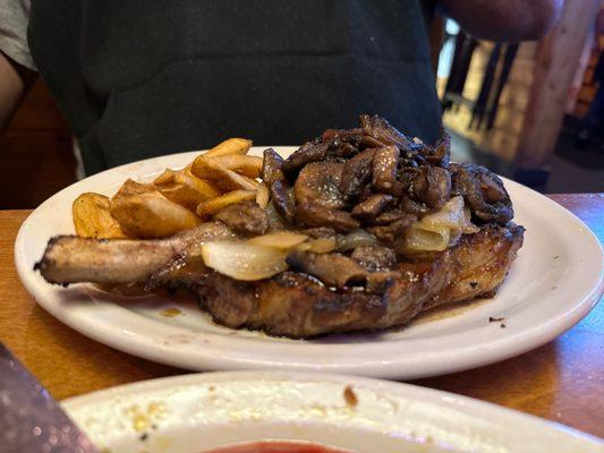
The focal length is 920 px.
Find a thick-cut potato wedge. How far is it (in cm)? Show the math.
Position in the image: (149, 212)
Opposite edges: (111, 199), (197, 224)
Size in pixels = sqrt((197 - 111)^2 + (224 - 199)^2) = 90 px
Physical size: about 5.0 cm
Distance from the camera = focal length * physical size / size in pixels = 920 * 5.0 / 90 = 51.1 cm
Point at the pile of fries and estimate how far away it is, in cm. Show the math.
Position in the image: (173, 195)
Opposite edges: (76, 229), (260, 168)
Size in pixels = sqrt((260 - 76)^2 + (229 - 168)^2) = 194 px
Physical size: about 11.6 cm
Distance from the camera = focal length * physical size / size in pixels = 920 * 11.6 / 194 = 55.0 cm
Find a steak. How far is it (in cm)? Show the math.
Position in the image: (349, 228)
Opposite edges: (47, 279), (512, 214)
Size in pixels = sqrt((512 - 47)^2 + (279 - 214)^2) = 470 px
Physical size: about 25.8 cm
Distance from the camera = focal length * physical size / size in pixels = 920 * 25.8 / 470 = 50.5 cm
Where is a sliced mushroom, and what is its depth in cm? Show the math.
Position in the image: (329, 267)
Opposite edges: (287, 257), (366, 279)
Size in pixels = sqrt((366 - 287)^2 + (279 - 257)^2) = 82 px
Physical size: about 4.3 cm
Distance from the camera = focal length * physical size / size in pixels = 920 * 4.3 / 82 = 48.2 cm
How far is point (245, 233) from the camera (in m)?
0.502
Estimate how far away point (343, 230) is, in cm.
50.1
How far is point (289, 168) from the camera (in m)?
0.549
